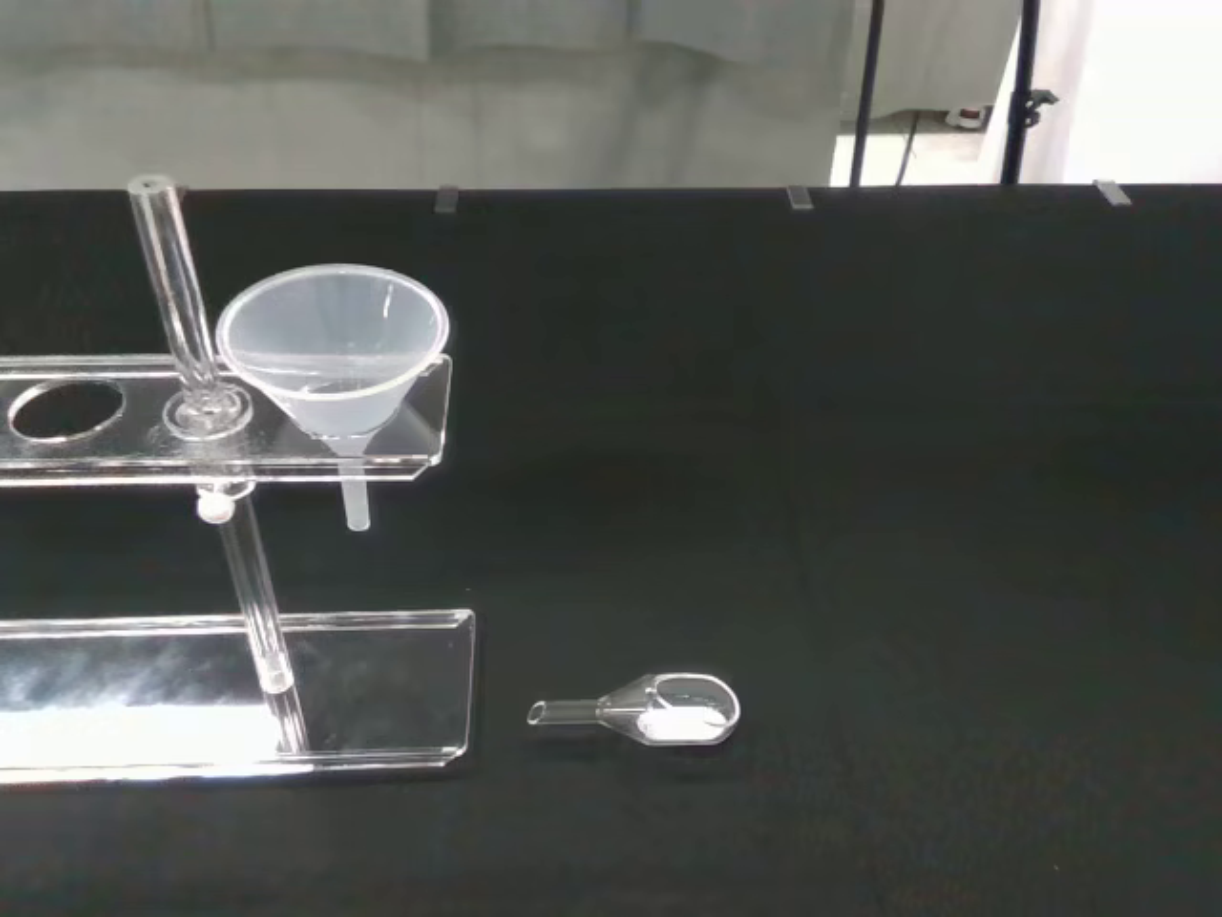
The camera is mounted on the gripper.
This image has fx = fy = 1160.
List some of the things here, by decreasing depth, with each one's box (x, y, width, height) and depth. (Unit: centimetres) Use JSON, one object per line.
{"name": "clear acrylic funnel stand", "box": [0, 176, 475, 607], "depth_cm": 60.2}
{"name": "clear glass scoop", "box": [527, 672, 214, 73], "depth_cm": 59.1}
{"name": "clear plastic funnel", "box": [218, 264, 231, 267], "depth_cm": 49.4}

